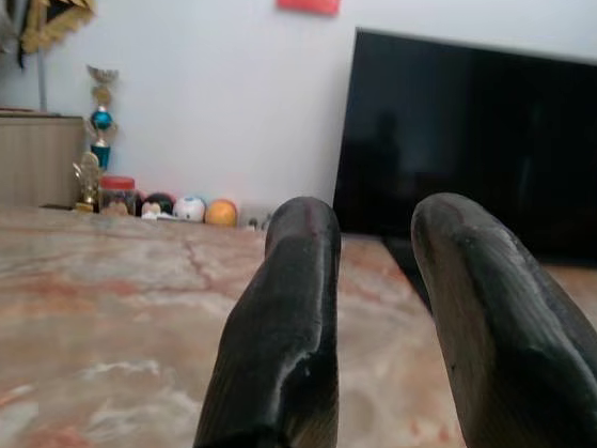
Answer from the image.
Estimate depth: the spot at (13, 373). Give it in centimetres.
=> roughly 38.5 cm
Estimate depth: the spot at (2, 0). Give it in centimetres.
=> roughly 110.5 cm
Estimate depth: the spot at (366, 253). Give it in centimetres.
=> roughly 84.0 cm
Estimate depth: the spot at (76, 284). Give it in centimetres.
=> roughly 58.2 cm
Estimate depth: the spot at (364, 364). Give it in centimetres.
=> roughly 44.5 cm
Estimate depth: the spot at (398, 419). Give it in centimetres.
=> roughly 36.2 cm
how far away is the spot at (398, 419) from the spot at (2, 0)
Give it in centimetres.
=> roughly 133.9 cm
Compute the depth of the spot at (118, 432) in camera coordinates. Give it in centimetres.
=> roughly 32.4 cm
